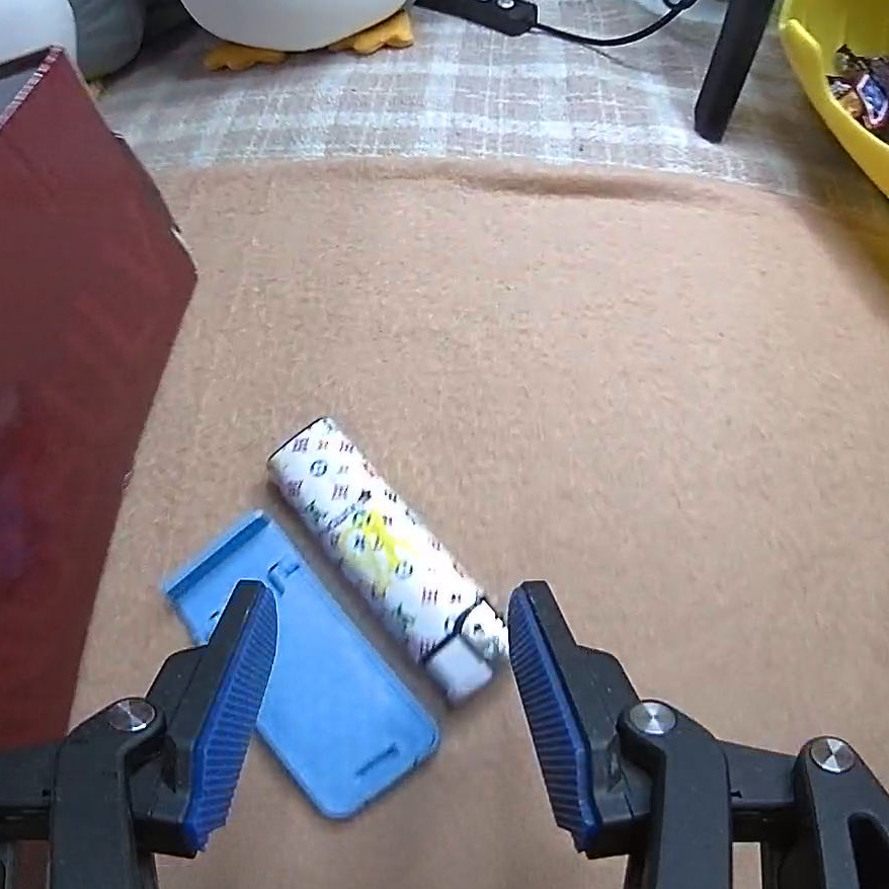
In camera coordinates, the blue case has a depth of 0.15 meters.
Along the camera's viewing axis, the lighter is 0.15 meters out.
